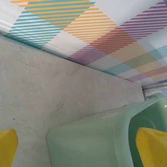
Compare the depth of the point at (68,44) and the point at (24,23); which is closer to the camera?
That would be the point at (24,23).
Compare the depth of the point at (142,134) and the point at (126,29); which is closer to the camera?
That would be the point at (142,134).
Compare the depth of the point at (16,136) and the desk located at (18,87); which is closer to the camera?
That would be the point at (16,136).
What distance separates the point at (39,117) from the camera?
The depth is 289 millimeters.
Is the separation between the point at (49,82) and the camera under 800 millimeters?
yes
